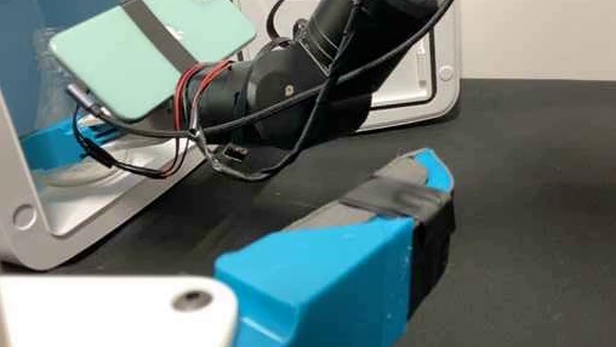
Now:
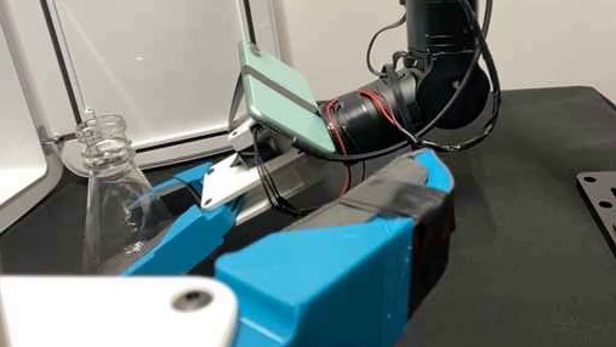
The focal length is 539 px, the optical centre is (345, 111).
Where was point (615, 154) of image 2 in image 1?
out of view
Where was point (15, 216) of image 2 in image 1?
[179, 171]
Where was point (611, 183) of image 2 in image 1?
out of view
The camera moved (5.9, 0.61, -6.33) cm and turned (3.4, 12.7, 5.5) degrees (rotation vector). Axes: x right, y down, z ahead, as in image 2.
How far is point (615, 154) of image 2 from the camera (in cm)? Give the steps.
Match in image 1: out of view, so can't triangulate
Estimated depth ≈ 55.9 cm
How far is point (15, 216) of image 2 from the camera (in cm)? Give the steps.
Match in image 1: (179, 171)
Lens distortion: too large to triangulate
Estimated depth ≈ 54.9 cm
